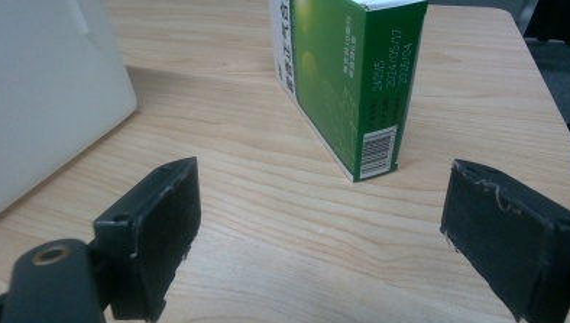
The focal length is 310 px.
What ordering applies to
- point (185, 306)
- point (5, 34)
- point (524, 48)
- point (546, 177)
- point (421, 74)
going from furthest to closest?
point (524, 48), point (421, 74), point (546, 177), point (5, 34), point (185, 306)

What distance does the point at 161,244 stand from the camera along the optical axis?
7.3 cm

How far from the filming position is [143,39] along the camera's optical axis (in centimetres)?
36.9

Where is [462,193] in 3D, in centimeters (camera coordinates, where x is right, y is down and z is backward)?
(4.9, 0.9, -8.6)

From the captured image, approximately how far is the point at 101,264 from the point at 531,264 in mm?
88

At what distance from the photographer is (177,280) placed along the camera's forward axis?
13.2cm

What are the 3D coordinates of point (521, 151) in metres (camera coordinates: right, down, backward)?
(0.141, -0.006, -0.183)

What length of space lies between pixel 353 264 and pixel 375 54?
8.8 centimetres

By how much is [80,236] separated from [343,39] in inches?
6.06

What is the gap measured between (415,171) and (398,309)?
0.269 feet

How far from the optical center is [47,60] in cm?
16.5

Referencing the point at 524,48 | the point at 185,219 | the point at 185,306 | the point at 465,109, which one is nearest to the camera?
the point at 185,219

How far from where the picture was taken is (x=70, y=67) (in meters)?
0.178

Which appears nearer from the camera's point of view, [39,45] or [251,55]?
[39,45]

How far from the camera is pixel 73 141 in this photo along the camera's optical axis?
19.1 centimetres

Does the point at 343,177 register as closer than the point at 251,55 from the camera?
Yes

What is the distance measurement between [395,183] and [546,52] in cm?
180.4

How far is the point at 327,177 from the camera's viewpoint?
0.175 metres

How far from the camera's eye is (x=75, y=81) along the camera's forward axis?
0.183m

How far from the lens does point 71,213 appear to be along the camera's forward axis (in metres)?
0.164

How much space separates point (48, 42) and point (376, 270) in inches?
7.74

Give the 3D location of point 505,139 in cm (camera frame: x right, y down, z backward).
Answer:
(13.8, -1.4, -19.3)
